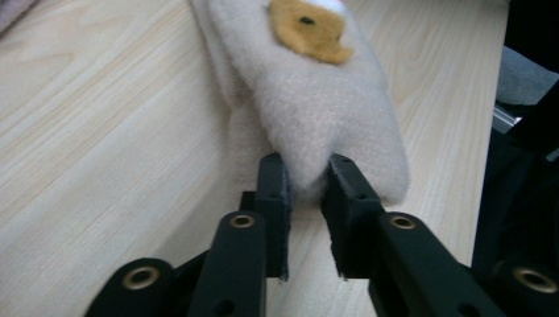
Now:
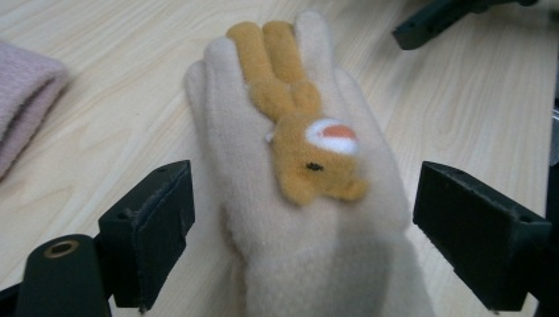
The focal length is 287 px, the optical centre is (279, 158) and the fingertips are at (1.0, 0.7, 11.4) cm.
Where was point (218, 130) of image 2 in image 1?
[219, 0]
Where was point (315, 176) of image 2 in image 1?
[307, 30]
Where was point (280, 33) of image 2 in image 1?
out of view
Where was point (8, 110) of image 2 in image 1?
out of view
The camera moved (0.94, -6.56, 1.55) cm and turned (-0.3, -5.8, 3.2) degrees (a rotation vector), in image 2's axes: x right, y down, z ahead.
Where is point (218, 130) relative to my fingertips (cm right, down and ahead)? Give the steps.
Match in image 1: (219, 0)
Lens distortion: small
Corrected for the turn = (219, 0) rotated by (0.3, 5.8, -3.2) degrees = (240, 4)
Disparity in y = 4 - 130 = -126 px
Pixels from centre = 4 - 158 = -154 px
Depth = (focal length * move down - pixels from centre * move ahead) / disparity = (287 * (-6.56) - (-154) * 1.55) / (-126) = (-1882.72 - (-238.7)) / (-126) = -1644.02 / (-126) = 13.0 cm
Right of the camera = (x - centre x) * depth / focal length = (218 - 279) * 13.0 / 287 = -2.8 cm
Down from the camera = (y - centre y) * depth / focal length = (130 - 158) * 13.0 / 287 = -1.3 cm
From the fingertips = (right, down, depth) - fingertips = (-2.8, -1.3, 13.0) - (1.0, 0.7, 11.4) = (-3.8, -2.0, 1.6) cm
Would closing now pinch that exact spot? no
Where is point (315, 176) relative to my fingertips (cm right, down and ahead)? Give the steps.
Match in image 1: (307, 30)
Lens distortion: small
Corrected for the turn = (307, 30) rotated by (0.3, 5.8, -3.2) degrees = (329, 24)
Disparity in y = 24 - 176 = -152 px
Pixels from centre = 24 - 158 = -134 px
Depth = (focal length * move down - pixels from centre * move ahead) / disparity = (287 * (-6.56) - (-134) * 1.55) / (-152) = (-1882.72 - (-207.7)) / (-152) = -1675.02 / (-152) = 11.0 cm
Right of the camera = (x - centre x) * depth / focal length = (315 - 279) * 11.0 / 287 = 1.4 cm
Down from the camera = (y - centre y) * depth / focal length = (176 - 158) * 11.0 / 287 = 0.7 cm
From the fingertips = (right, down, depth) - fingertips = (1.4, 0.7, 11.0) - (1.0, 0.7, 11.4) = (0.4, 0.0, -0.4) cm
Would closing now pinch that exact spot? yes
